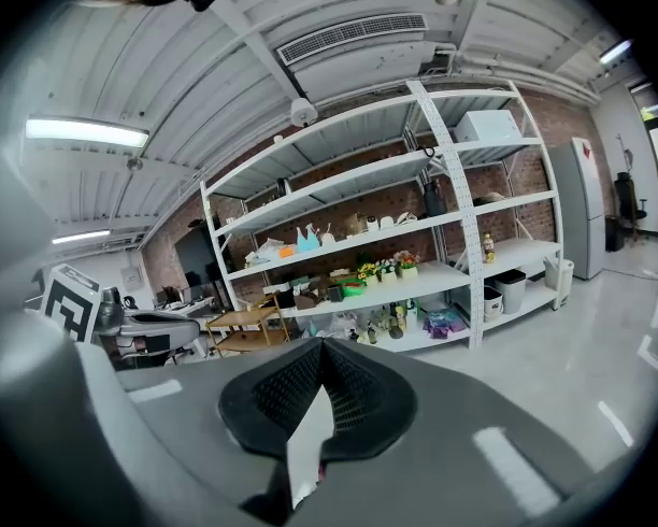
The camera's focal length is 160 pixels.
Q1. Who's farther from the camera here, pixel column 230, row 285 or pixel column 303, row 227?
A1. Pixel column 303, row 227.

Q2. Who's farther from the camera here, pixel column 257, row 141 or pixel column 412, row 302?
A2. Pixel column 257, row 141.

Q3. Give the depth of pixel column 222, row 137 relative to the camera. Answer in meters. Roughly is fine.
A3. 1.6 m.

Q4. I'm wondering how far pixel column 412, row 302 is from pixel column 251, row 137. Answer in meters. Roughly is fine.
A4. 2.4 m.

